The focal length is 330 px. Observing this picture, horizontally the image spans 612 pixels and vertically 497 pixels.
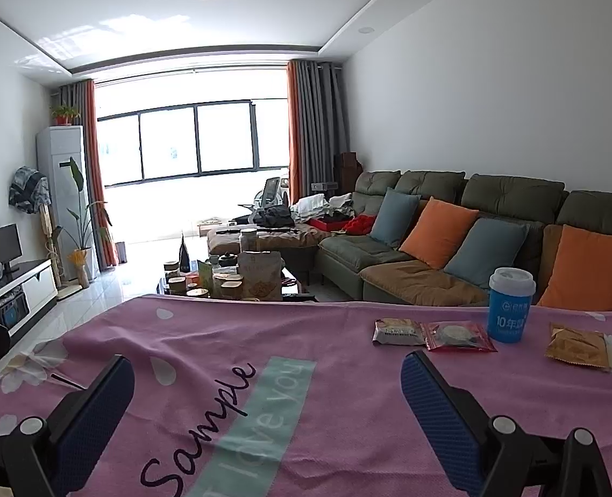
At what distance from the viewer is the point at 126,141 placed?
417.2 centimetres

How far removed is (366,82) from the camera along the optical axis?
126.60 inches

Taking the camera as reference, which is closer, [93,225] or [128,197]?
[93,225]

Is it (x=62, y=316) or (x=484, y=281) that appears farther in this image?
(x=62, y=316)

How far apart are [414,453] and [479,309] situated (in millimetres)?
264

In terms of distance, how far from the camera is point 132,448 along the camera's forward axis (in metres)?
0.18

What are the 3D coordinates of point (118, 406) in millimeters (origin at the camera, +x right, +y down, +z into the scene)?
(-55, 47, 79)

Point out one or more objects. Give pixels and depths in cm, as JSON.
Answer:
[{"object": "blue cup", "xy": [510, 305], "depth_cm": 31.2}]

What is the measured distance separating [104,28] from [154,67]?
1125 millimetres

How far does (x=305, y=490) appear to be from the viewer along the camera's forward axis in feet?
0.54

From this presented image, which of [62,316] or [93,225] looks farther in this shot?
[93,225]

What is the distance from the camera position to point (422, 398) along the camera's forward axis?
3.42 inches

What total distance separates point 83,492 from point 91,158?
379.7 centimetres

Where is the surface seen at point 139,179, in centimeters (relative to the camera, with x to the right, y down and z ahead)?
(-242.7, -104.9, 435.7)

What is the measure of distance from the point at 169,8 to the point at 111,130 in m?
2.73

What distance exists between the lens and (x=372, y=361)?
1.014 feet

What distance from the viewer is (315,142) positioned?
3.75 meters

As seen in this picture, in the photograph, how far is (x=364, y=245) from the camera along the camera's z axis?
217.0cm
